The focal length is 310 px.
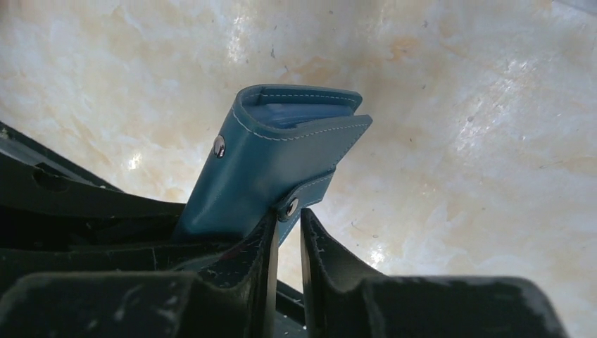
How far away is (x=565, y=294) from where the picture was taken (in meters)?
0.187

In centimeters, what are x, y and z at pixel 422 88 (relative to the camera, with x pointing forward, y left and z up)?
(16.1, -6.6, 4.4)

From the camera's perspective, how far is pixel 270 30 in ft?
0.572

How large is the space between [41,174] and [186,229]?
1.80 inches

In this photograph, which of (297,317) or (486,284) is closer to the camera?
(486,284)

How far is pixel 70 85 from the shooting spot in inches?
9.77

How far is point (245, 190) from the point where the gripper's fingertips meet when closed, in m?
0.050

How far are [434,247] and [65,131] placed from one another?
32.7 centimetres

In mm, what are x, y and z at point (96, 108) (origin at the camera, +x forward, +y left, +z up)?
(250, 168, 52)

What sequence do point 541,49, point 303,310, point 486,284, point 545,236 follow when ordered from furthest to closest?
1. point 303,310
2. point 545,236
3. point 541,49
4. point 486,284

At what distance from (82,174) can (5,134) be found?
0.099 m

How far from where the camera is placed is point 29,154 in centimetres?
31.3

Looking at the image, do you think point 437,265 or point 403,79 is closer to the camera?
point 403,79

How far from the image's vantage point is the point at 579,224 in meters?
0.166

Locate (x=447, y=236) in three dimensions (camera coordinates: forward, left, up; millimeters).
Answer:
(196, -96, -42)

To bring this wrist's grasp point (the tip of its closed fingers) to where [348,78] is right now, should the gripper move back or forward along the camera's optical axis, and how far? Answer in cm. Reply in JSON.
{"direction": "forward", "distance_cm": 2.3}

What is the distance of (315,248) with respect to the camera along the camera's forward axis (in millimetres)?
92

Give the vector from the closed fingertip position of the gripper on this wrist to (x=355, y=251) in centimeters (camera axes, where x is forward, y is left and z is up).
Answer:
(7.8, -4.6, -3.9)

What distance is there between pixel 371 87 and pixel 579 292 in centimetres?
17.8

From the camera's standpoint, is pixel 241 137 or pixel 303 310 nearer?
pixel 241 137

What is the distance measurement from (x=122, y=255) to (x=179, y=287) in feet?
0.233

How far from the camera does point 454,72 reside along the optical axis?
0.153 m

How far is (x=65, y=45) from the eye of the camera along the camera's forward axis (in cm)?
23.1

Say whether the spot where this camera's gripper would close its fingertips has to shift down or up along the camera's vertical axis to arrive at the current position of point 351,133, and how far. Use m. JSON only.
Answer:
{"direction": "up", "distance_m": 0.036}

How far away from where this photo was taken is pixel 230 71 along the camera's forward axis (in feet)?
0.638

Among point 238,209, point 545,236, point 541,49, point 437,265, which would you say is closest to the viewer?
point 238,209

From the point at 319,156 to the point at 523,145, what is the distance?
115 mm
